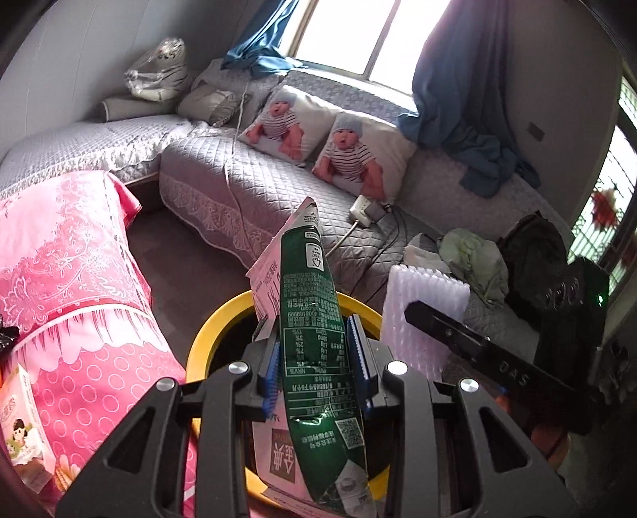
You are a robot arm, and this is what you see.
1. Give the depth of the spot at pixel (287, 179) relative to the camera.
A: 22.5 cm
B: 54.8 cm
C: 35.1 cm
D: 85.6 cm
D: 85.6 cm
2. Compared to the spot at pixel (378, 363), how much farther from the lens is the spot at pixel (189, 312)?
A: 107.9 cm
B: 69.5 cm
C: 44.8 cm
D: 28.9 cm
B: 69.5 cm
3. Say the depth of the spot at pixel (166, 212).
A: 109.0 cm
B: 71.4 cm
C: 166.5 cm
A: 109.0 cm
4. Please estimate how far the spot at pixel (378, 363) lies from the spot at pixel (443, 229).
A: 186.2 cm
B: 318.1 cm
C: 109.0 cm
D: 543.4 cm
C: 109.0 cm
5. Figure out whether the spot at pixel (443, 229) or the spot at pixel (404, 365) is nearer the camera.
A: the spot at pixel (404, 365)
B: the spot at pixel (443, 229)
A: the spot at pixel (404, 365)
